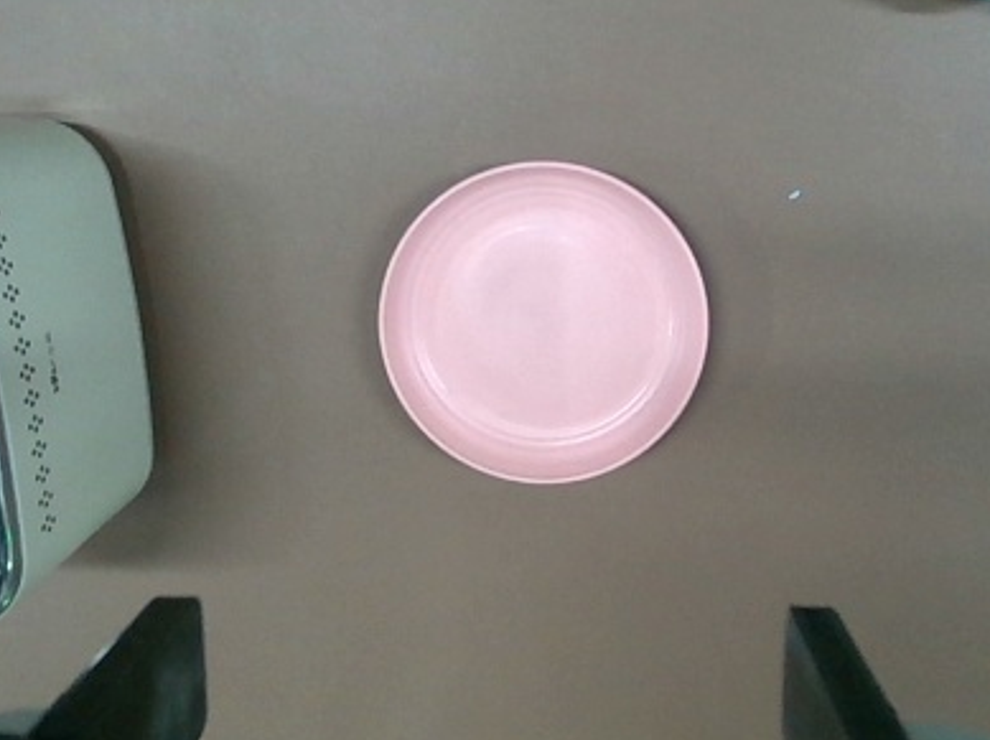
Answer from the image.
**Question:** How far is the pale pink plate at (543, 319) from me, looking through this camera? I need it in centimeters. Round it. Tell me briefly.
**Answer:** 62 cm.

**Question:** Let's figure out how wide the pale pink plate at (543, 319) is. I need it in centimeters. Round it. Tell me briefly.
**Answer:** Probably around 20 cm.

